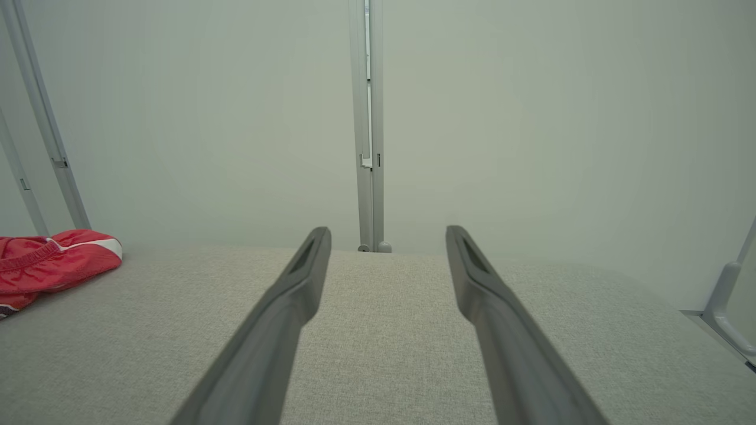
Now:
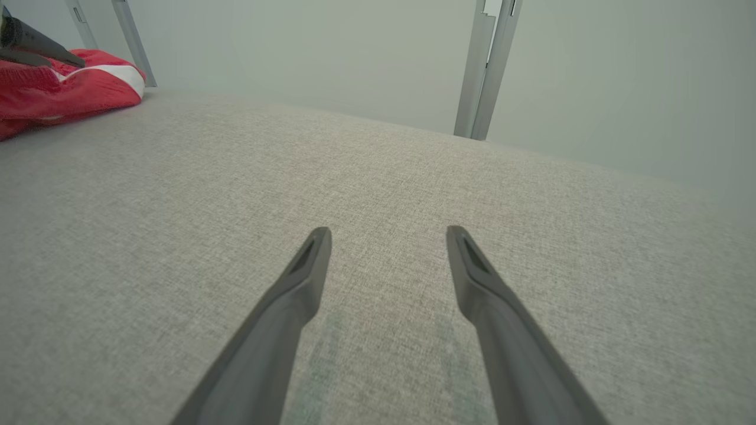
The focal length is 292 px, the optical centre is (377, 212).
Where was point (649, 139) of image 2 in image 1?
[480, 226]
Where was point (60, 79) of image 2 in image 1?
[69, 259]
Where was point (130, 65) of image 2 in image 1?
[113, 238]
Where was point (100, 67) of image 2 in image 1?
[94, 242]
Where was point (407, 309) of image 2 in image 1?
[321, 351]
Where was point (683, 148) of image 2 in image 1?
[500, 229]
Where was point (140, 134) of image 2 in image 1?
[140, 291]
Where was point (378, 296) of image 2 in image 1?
[308, 349]
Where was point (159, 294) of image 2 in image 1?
[201, 372]
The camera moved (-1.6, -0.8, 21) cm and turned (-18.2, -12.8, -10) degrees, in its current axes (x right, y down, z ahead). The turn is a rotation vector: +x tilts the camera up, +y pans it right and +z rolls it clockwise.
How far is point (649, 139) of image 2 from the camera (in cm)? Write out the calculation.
In image 1: (480, 226)
Lens distortion: too large to triangulate
Depth by eye ~ 49.6 cm
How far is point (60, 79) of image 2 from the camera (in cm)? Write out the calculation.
In image 1: (69, 259)
Lens distortion: too large to triangulate
Depth by eye ~ 29.3 cm
